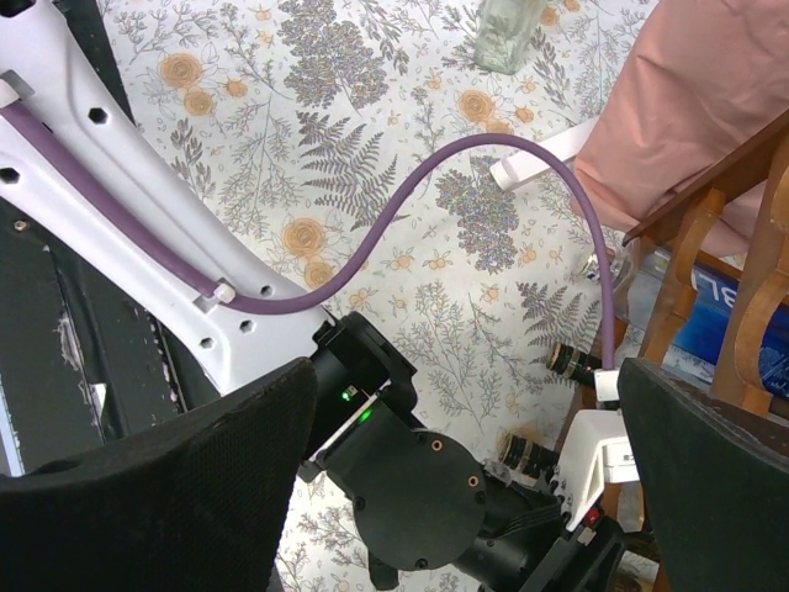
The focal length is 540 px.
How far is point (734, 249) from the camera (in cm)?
56.6
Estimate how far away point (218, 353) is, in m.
0.243
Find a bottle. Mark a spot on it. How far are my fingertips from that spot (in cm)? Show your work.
Where the fingertips would meet: pixel (469, 367), depth ~ 14.9 cm
Bottle: pixel (498, 24), depth ~ 61.8 cm
Ahead = object depth - fingertip depth = 61.8 - 14.9 = 46.9 cm
Right of the fingertips ~ 3.1 cm
Down from the fingertips ~ -34.2 cm
Total distance = sqrt(ahead**2 + right**2 + down**2) = sqrt(46.9**2 + 3.1**2 + (-34.2)**2) = 58.1 cm
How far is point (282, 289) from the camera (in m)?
0.255
